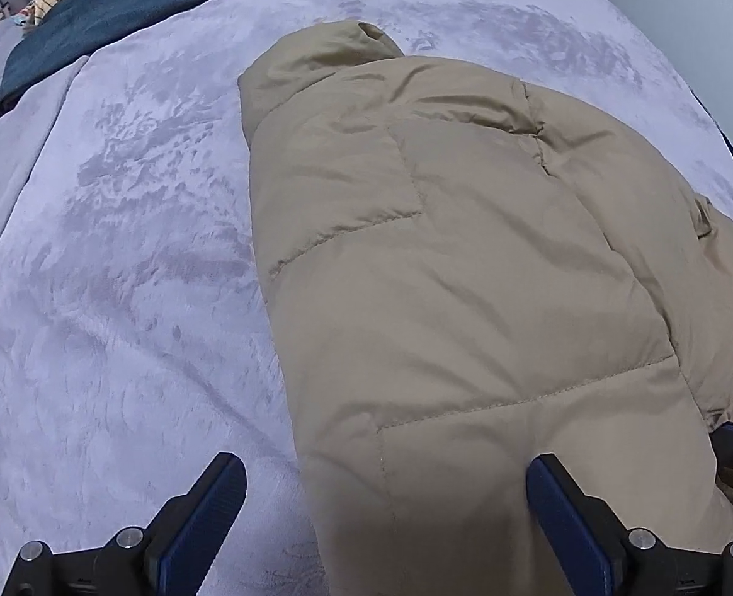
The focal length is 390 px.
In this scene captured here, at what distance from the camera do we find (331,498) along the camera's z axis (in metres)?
0.121

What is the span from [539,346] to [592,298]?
0.112 ft

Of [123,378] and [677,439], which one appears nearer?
[677,439]

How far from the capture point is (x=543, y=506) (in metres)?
0.086

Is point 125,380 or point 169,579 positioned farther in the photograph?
point 125,380

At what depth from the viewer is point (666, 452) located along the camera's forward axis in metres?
0.102

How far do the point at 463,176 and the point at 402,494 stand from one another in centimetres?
11.4

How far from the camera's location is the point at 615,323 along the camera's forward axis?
4.90 inches

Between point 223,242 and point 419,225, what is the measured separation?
166 millimetres

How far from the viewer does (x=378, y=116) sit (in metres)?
0.164

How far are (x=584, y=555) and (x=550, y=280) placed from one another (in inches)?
3.69

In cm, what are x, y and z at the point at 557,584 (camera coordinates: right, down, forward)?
(5.9, 8.7, 8.4)

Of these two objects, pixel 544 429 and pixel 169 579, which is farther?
pixel 544 429

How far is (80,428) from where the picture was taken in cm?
20.3

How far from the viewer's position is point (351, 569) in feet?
0.363

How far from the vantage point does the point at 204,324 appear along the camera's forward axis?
0.229 meters

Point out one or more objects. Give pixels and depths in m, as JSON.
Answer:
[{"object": "tan puffer jacket", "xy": [477, 298], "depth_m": 0.128}, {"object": "lavender bed cover", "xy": [129, 298], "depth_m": 0.237}]

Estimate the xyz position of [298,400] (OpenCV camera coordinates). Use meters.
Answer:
(-0.026, 0.038, 0.140)
